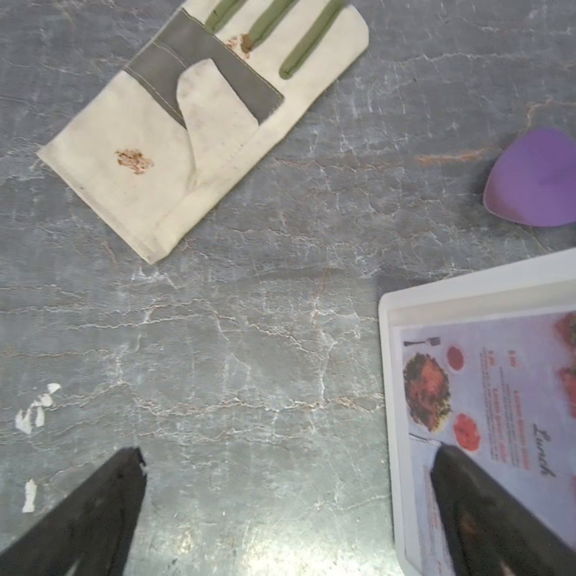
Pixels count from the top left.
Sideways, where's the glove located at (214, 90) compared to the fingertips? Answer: Left by 53 mm.
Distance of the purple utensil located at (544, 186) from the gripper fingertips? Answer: 272 mm.
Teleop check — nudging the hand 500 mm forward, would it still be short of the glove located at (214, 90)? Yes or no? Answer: No.
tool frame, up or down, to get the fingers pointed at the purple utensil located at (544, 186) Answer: Up.
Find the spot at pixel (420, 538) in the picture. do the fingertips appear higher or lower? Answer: Higher.
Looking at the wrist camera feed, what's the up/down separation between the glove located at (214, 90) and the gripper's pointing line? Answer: Up by 100 mm.
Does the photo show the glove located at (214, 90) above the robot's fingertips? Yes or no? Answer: Yes.
